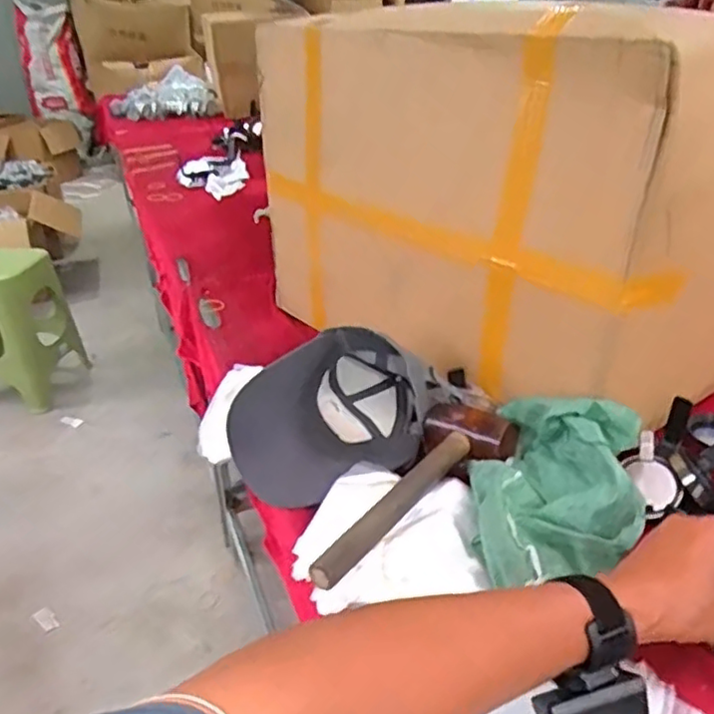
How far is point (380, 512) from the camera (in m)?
0.616
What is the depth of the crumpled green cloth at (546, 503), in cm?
61.5
